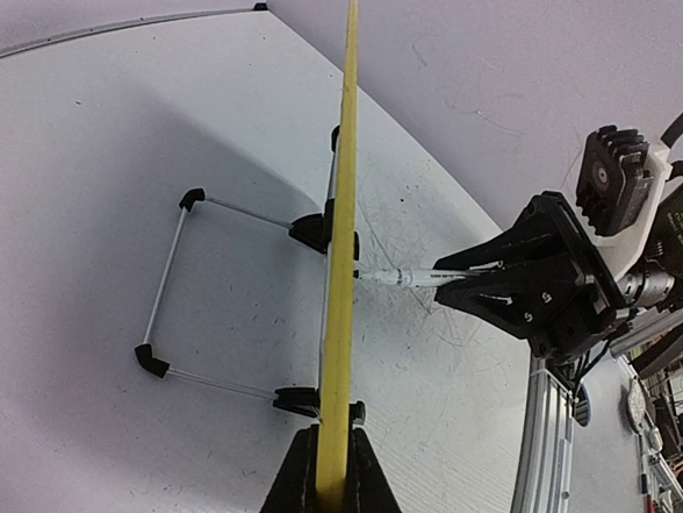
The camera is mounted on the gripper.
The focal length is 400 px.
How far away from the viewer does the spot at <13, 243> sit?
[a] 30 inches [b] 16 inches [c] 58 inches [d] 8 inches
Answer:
[d] 8 inches
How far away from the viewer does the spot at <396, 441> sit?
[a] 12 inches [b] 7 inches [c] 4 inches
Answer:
[a] 12 inches
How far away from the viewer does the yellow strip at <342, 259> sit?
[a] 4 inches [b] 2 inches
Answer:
[a] 4 inches
